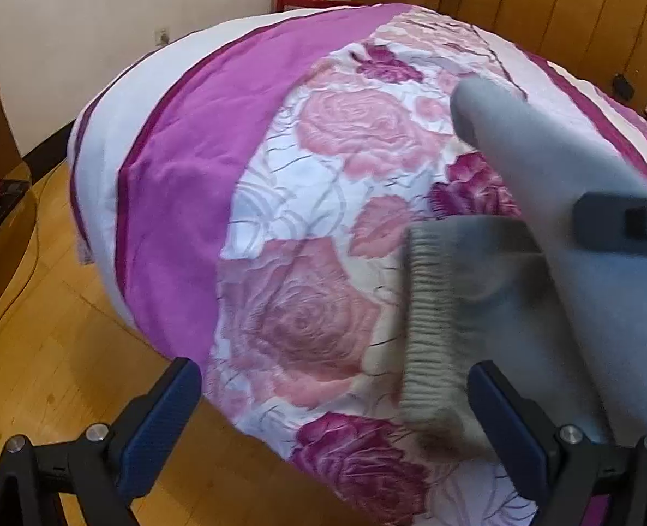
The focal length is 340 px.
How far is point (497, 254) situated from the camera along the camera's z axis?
7.13 inches

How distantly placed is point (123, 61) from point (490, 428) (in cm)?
164.2

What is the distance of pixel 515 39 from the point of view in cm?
196.2

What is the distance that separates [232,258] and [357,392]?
11.4 centimetres

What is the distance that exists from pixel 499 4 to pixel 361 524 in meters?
3.244

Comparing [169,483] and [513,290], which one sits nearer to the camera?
[513,290]

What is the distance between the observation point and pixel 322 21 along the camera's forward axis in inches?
19.74

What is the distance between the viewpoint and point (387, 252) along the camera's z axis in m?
0.199

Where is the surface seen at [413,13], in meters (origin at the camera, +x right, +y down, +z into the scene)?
(0.314, -0.890, 0.915)

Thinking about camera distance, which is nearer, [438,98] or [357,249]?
[357,249]

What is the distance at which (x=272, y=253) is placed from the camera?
0.671 feet

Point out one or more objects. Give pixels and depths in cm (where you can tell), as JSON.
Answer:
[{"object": "grey pants", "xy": [608, 308]}, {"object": "ribbed cuff", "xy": [431, 331], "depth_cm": 16.1}]

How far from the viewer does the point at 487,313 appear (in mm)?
163

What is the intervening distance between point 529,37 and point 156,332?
3.101 meters

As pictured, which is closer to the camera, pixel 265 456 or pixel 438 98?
pixel 438 98

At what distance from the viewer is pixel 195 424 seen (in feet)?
1.708

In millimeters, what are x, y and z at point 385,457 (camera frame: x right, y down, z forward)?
(31, 100, 149)

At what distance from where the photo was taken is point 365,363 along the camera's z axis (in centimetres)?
18.0
